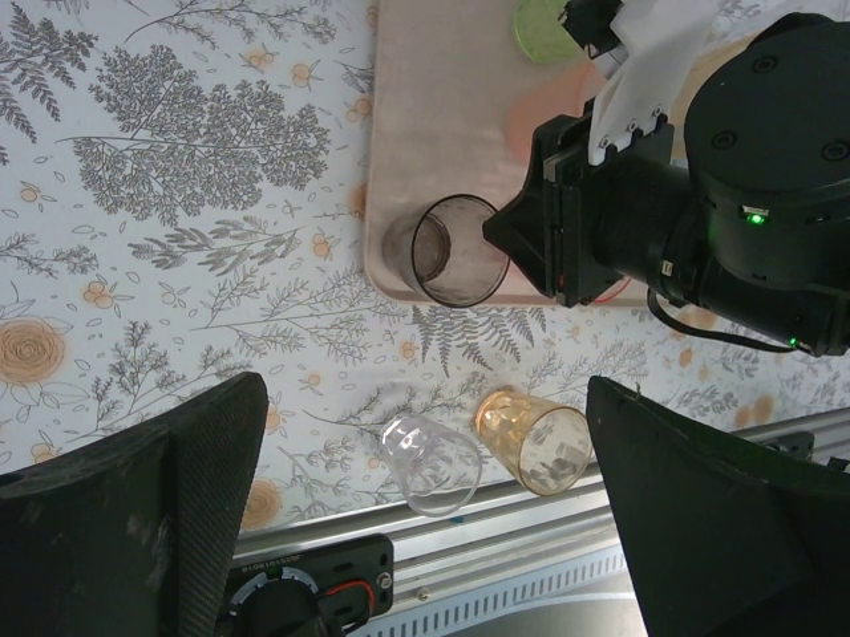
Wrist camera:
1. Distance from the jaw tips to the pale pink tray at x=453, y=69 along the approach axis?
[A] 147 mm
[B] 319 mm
[B]
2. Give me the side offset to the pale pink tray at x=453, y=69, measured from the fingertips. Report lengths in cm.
right 2.0 cm
